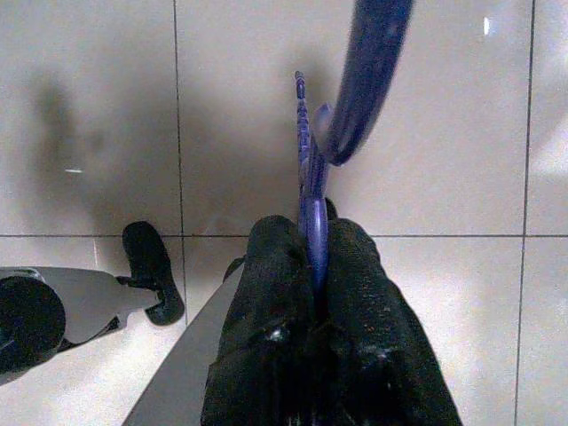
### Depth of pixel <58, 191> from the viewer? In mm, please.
Approx. 628 mm.

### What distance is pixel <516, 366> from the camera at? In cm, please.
Approx. 60 cm.

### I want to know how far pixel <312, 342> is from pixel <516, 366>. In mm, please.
Approx. 708 mm.

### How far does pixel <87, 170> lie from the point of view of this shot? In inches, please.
Approx. 25 in.

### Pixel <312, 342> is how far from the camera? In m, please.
Approx. 0.06 m.

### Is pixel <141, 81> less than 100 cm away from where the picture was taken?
Yes.

